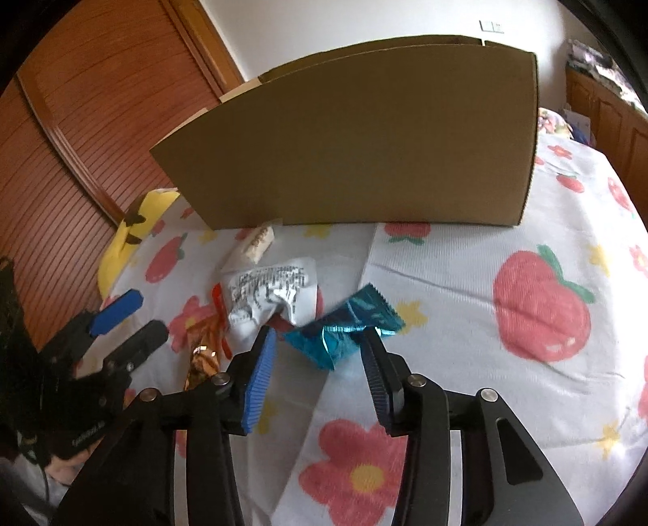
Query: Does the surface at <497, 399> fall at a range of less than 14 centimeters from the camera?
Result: yes
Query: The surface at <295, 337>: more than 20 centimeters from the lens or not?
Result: no
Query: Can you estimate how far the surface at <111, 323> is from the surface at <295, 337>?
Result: 16.3 centimeters
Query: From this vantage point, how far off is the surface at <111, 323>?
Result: 15.1 centimeters
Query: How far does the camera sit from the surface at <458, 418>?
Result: 6.2 centimeters
